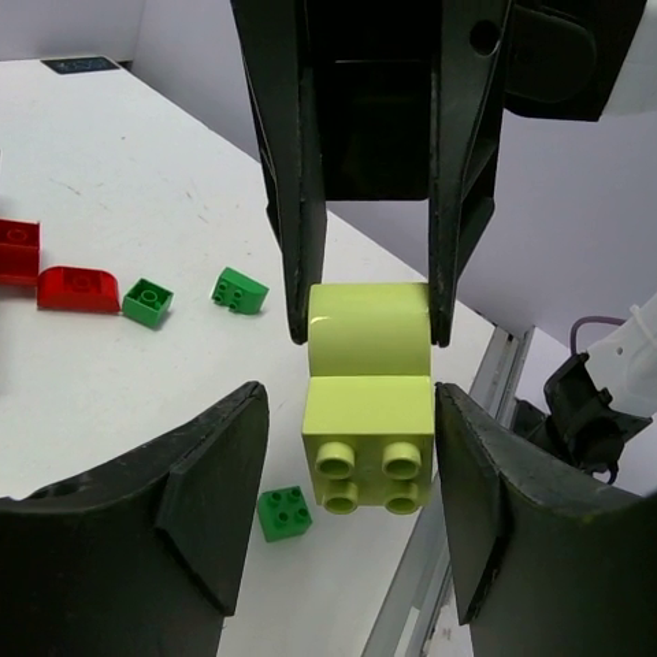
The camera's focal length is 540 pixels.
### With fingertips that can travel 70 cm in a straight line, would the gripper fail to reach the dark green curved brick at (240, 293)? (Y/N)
N.

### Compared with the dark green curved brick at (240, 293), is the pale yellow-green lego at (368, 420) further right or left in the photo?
right

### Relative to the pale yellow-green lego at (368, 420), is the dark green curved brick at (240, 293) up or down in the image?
up

